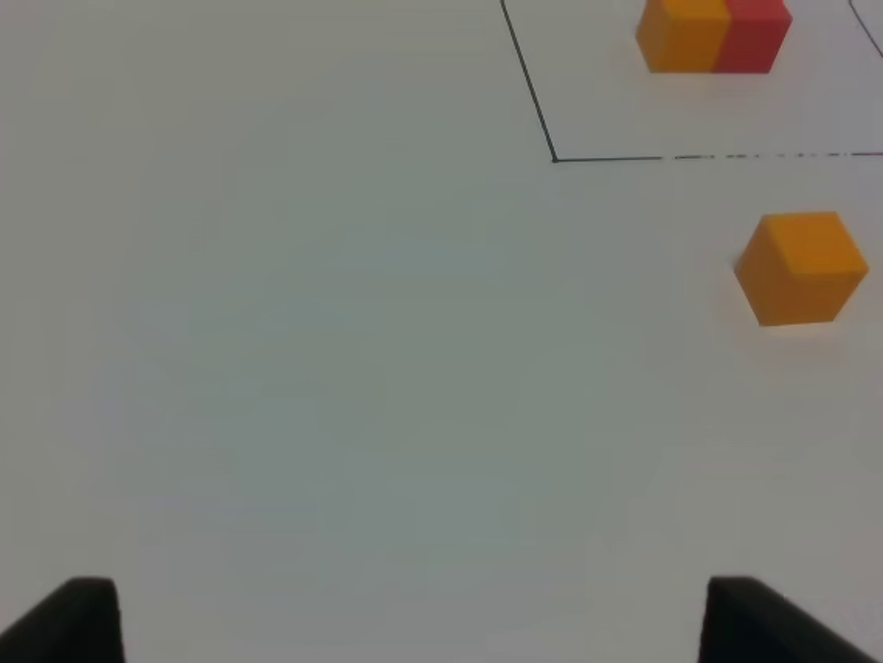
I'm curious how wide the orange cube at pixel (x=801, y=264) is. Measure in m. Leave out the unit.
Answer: 0.051
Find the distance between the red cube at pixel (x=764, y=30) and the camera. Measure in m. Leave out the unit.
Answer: 0.486
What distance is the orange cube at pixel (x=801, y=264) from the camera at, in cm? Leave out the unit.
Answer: 37.0
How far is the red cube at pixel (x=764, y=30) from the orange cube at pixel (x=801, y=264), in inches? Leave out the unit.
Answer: 7.0
